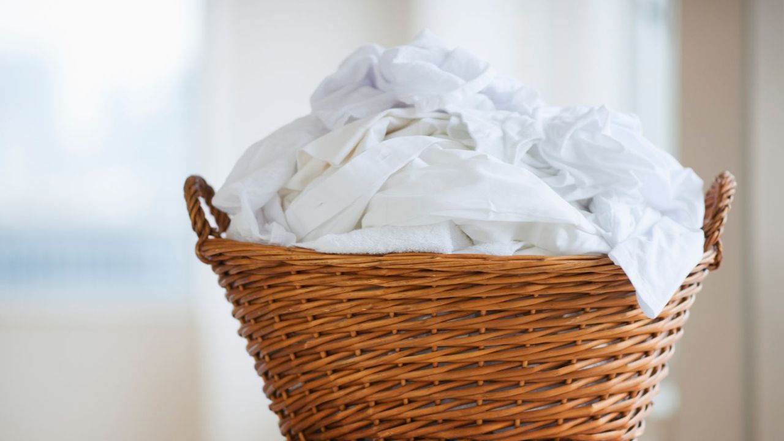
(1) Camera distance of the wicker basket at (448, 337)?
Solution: ~31.3 in.
